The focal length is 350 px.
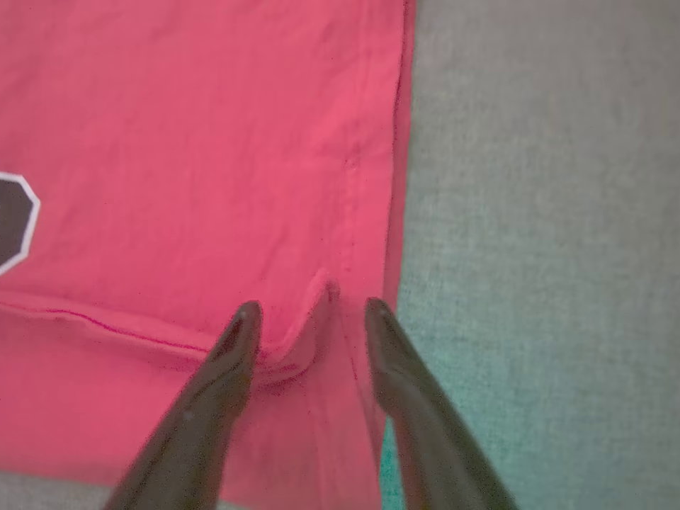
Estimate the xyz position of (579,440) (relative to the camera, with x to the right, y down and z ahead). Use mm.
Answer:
(80, 62, 118)

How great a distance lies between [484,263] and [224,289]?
93 millimetres

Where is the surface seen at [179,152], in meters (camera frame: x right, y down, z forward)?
(-0.063, -0.040, 0.134)

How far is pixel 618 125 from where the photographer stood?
0.461ft

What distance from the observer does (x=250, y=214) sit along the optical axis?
12.9 cm

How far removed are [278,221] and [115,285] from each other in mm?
65

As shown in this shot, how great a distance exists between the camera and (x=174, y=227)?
0.127 meters

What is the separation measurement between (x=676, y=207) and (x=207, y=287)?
172mm

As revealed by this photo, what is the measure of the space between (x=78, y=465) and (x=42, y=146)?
4.99 inches

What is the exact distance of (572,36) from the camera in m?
0.150

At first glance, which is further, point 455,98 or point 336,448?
point 455,98

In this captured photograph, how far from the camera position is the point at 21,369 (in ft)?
0.378

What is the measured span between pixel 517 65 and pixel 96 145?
0.169 m

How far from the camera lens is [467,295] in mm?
126

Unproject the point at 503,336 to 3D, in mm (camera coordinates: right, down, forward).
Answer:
(56, 28, 123)

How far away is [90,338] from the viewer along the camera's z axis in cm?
11.7

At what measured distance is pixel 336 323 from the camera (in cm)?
12.1

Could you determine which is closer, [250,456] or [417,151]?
[250,456]

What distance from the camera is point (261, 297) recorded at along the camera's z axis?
0.121 meters

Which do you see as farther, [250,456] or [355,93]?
[355,93]

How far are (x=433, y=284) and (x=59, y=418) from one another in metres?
0.144
